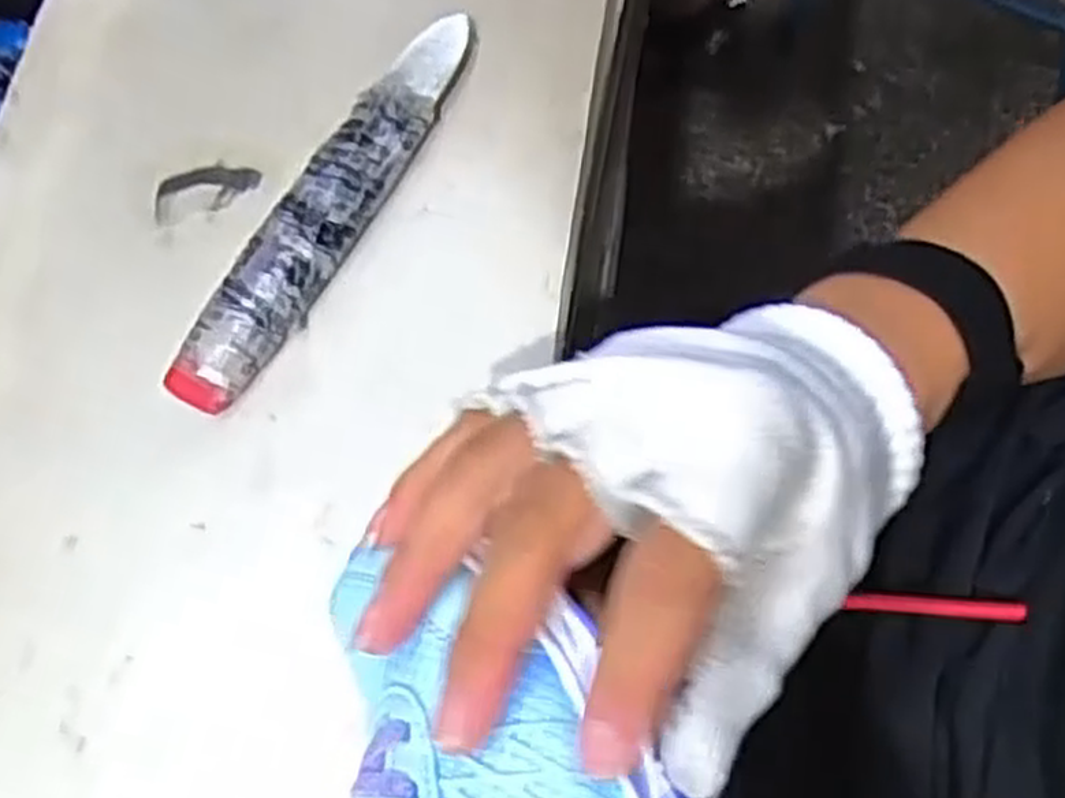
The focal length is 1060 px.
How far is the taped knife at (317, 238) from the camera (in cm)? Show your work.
Opposite edges: (459, 15), (191, 408)
Real span across the view ≈ 16.7 cm
Apparent span = √((459 − 191)² + (408 − 15)²) = 476 px
Depth = focal length × real span ÷ apparent span = 1060 × 16.7 ÷ 476 = 37.2 cm
